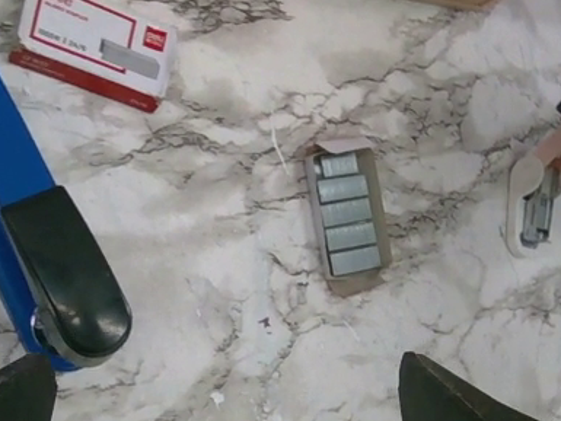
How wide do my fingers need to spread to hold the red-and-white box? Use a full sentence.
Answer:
Width-wise, the red-and-white box comes in at 3.8cm.
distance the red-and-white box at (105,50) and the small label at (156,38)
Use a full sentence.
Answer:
Going straight from the red-and-white box at (105,50) to the small label at (156,38) covers 2.6cm.
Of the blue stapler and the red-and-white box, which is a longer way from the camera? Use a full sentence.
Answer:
Of the blue stapler and the red-and-white box, the camera is farther from the red-and-white box.
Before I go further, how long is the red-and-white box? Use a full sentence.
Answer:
Based on the photo, the length of the red-and-white box is estimated at 6.7cm.
